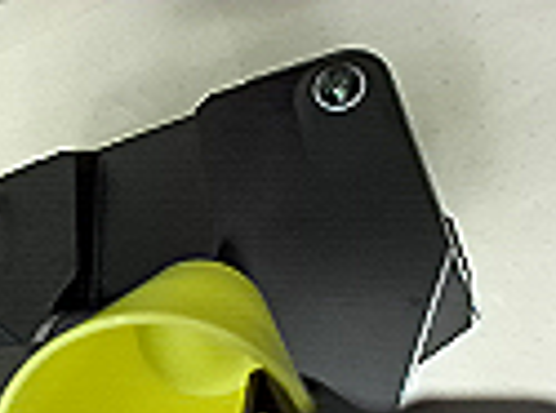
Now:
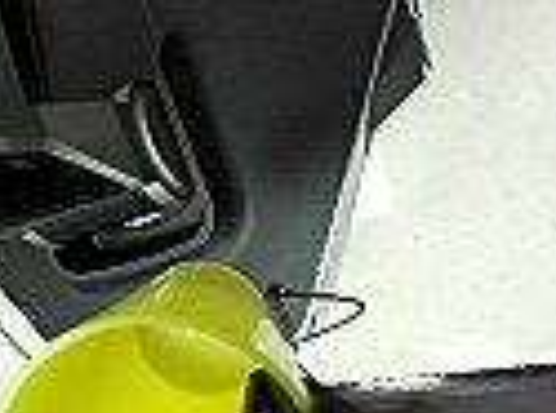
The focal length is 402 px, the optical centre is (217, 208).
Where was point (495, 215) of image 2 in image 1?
out of view
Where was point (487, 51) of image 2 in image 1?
[532, 290]
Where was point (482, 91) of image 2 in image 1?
[529, 330]
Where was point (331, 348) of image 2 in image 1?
out of view
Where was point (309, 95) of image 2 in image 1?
[355, 338]
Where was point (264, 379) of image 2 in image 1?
on the gripper
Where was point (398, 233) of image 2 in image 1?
out of view
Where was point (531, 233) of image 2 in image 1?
out of view
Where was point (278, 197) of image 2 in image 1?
out of view
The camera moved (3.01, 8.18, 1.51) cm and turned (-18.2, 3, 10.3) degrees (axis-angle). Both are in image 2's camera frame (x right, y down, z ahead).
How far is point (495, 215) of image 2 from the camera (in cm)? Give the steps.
In image 1: out of view, so can't triangulate
Depth ≈ 62.8 cm
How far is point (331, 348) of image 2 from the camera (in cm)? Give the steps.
In image 1: out of view, so can't triangulate
Depth ≈ 74.7 cm
